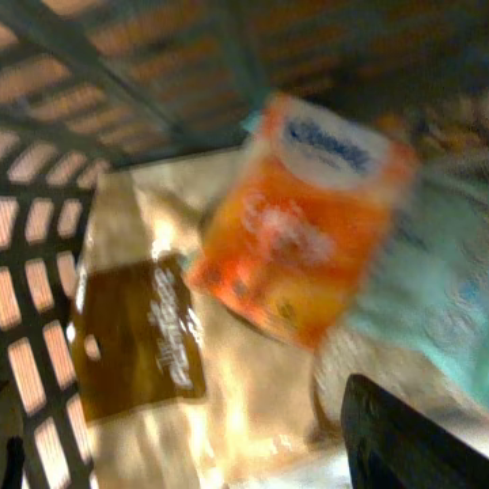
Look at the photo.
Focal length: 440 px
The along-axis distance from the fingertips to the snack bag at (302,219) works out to 6 centimeters.
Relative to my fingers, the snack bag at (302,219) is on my right.
